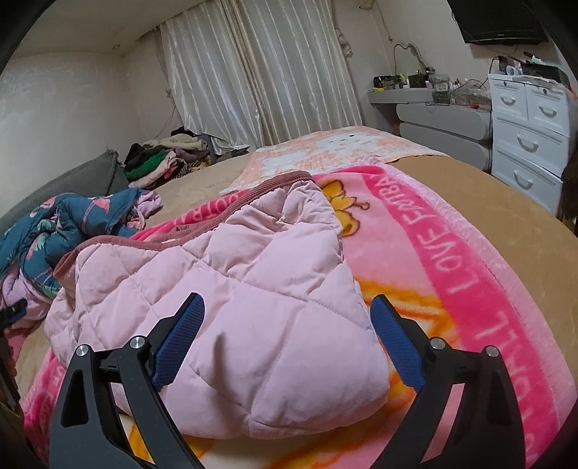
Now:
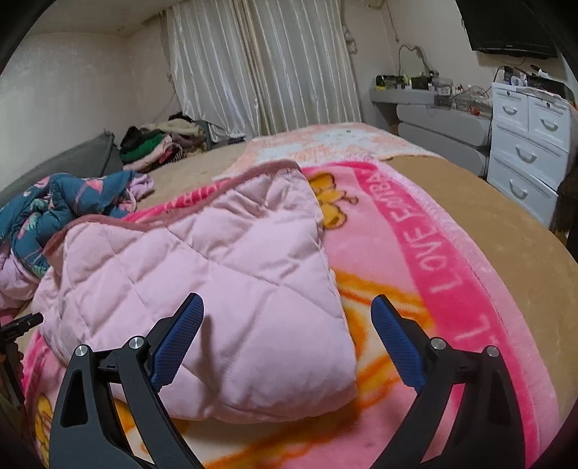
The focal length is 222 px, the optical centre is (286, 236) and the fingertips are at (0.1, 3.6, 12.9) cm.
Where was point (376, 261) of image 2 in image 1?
[394, 266]
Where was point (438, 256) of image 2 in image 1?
[453, 256]
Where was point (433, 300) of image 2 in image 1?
[451, 300]
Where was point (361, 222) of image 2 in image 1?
[375, 228]
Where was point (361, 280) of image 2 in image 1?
[381, 286]
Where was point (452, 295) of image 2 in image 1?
[470, 294]
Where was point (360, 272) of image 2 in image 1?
[379, 278]
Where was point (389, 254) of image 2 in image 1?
[405, 257]
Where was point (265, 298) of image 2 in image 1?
[293, 315]
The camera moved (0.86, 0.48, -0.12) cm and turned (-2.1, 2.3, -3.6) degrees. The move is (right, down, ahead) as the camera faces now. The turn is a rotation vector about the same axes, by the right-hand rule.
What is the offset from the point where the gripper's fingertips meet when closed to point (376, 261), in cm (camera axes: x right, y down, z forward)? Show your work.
In image 1: (394, 266)
Lens distortion: small
Corrected for the turn = (394, 266) rotated by (2.1, -2.3, 3.6) degrees = (381, 264)
Disparity in x = 381 - 376 = 5 px, too small to triangulate
Depth by eye ≈ 26.6 cm
Right of the camera ≈ 11.5 cm
Down from the camera ≈ 3.1 cm
From the fingertips = (right, down, depth) - fingertips = (11.5, 3.1, 26.6) - (0.1, 3.6, 12.9) = (11.4, -0.5, 13.7) cm
Between the fingers? no
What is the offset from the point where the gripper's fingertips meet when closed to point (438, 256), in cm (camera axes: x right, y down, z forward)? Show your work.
In image 1: (453, 256)
Lens distortion: too large to triangulate
Depth by eye ≈ 23.9 cm
Right of the camera ≈ 19.7 cm
Down from the camera ≈ 2.6 cm
From the fingertips = (right, down, depth) - fingertips = (19.7, 2.6, 23.9) - (0.1, 3.6, 12.9) = (19.6, -1.0, 11.0) cm
Between the fingers? no
